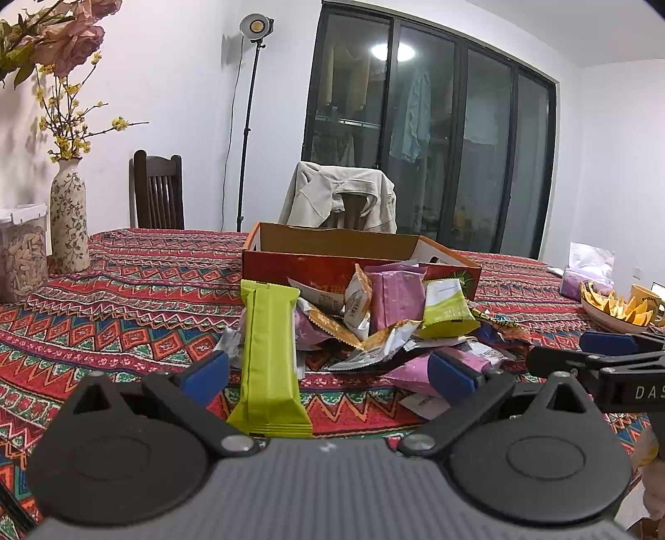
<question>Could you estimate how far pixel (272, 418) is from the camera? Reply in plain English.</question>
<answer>From the lens, pixel (272, 418) is about 0.18 m away.</answer>
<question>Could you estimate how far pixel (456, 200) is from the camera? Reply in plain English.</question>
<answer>From the lens, pixel (456, 200) is about 2.32 m away.</answer>
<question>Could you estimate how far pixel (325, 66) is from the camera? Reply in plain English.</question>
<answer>From the lens, pixel (325, 66) is about 1.90 m away.</answer>
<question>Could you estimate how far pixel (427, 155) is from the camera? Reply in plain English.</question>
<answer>From the lens, pixel (427, 155) is about 2.23 m away.</answer>
